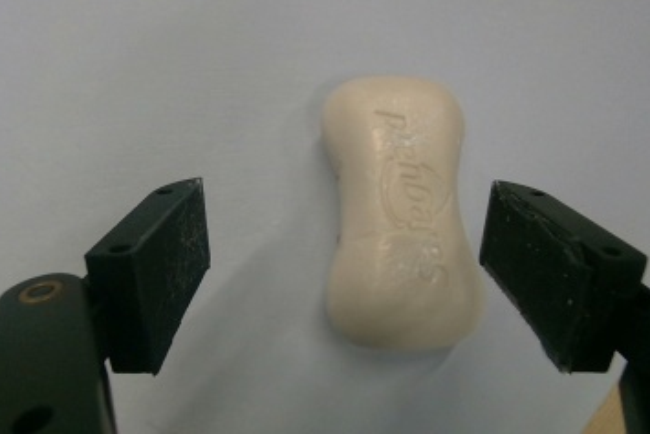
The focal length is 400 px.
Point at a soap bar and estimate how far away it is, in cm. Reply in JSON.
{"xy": [405, 293], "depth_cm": 12.1}
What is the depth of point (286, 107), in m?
0.16
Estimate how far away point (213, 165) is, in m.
0.15
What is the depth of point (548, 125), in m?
0.17
